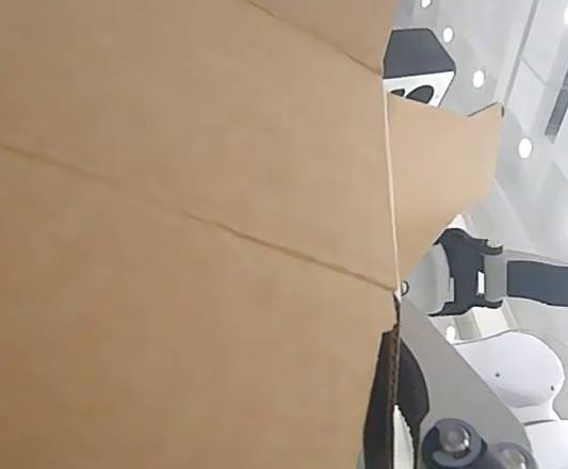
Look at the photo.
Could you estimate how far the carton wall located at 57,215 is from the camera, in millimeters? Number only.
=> 71
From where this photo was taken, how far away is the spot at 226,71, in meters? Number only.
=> 0.098
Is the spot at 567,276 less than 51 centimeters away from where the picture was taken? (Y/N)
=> Y
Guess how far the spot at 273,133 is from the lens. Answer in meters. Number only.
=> 0.092
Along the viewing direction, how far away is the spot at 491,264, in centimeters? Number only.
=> 23.8
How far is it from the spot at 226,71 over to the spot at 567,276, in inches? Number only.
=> 7.4
